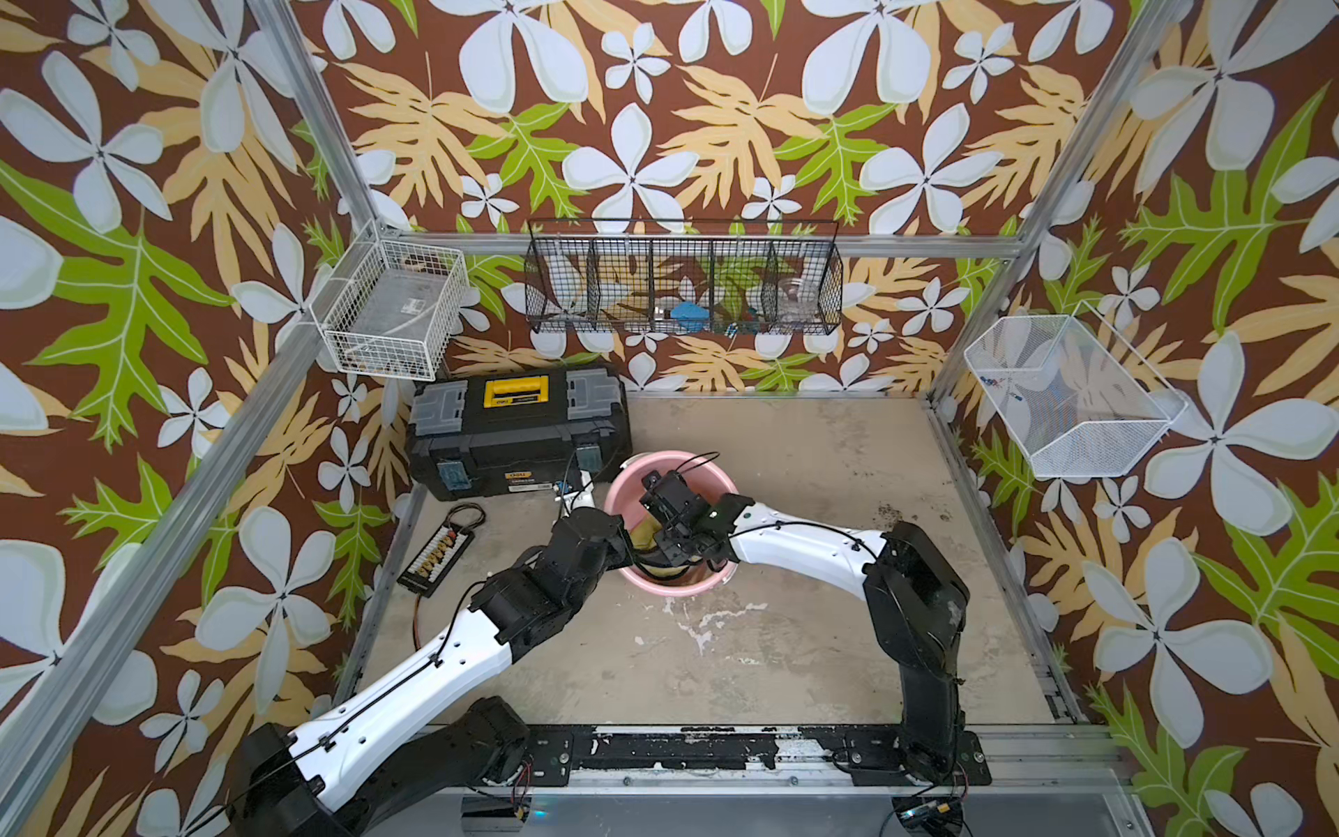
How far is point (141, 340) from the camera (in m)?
0.524
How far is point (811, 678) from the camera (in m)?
0.834
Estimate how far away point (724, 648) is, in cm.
86.1
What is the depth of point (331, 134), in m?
0.799
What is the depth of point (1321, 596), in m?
0.516
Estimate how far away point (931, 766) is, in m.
0.651
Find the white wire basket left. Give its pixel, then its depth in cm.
(392, 308), 87.8 cm
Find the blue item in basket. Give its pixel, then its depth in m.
(690, 315), 0.962 m
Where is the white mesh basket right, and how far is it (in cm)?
(1079, 401), 82.9 cm
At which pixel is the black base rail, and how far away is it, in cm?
(876, 754), 76.0 cm
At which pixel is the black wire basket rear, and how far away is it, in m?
(608, 275), 0.992 m
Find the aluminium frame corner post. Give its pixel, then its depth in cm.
(1084, 146), 81.2 cm
